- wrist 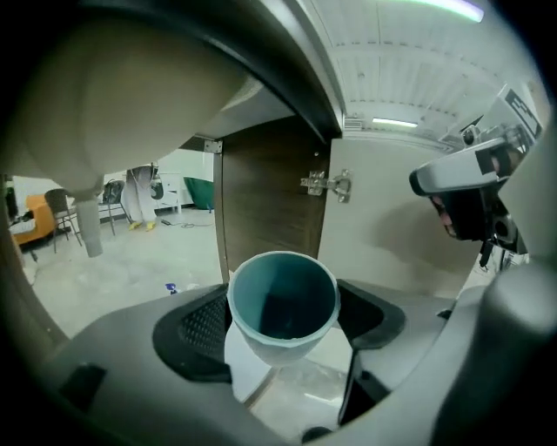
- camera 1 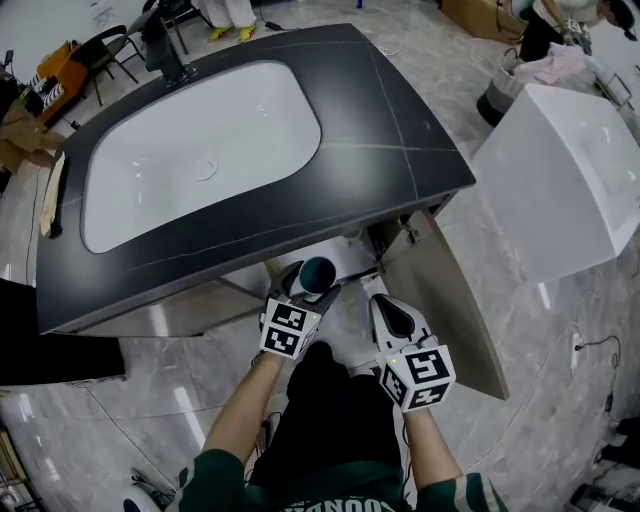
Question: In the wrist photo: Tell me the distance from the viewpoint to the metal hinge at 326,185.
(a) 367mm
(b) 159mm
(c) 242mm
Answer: (c) 242mm

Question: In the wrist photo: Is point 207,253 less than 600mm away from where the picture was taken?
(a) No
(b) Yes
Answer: (a) No

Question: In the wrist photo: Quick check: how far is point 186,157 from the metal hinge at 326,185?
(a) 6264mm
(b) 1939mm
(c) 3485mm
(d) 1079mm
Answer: (c) 3485mm

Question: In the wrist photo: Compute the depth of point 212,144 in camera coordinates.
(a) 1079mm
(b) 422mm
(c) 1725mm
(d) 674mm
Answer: (b) 422mm

